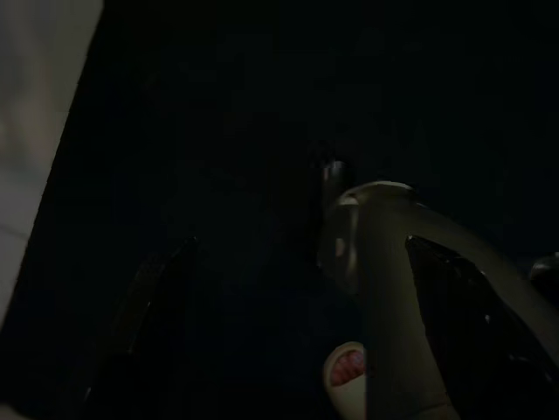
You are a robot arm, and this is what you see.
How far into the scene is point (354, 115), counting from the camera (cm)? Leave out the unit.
65.7
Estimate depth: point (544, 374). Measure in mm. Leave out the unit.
65
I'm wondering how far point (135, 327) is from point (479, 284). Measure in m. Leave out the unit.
0.074
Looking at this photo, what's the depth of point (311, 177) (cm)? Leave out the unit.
65.9
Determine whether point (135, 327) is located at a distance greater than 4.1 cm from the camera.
yep
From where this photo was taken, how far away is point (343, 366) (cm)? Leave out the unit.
65.9
